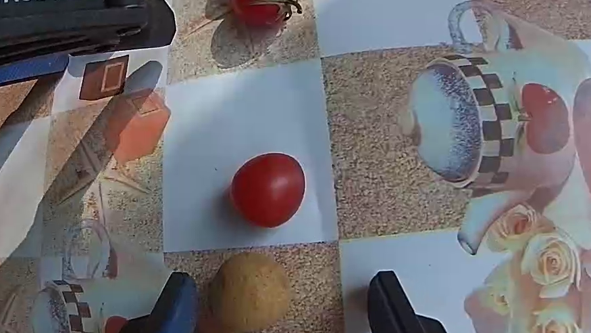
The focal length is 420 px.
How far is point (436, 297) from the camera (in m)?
0.121
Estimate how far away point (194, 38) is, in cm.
16.3
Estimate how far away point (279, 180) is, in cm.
12.3
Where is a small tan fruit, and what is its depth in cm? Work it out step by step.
Pixel: (249, 292)
Opposite edges: (223, 263), (276, 323)
Apparent span = √((276 − 223)² + (323 − 263)²) = 80 px
Actual span ≈ 2.4 cm
Distance = focal length × actual span / apparent span = 420 × 2.4 / 80 = 12.6 cm
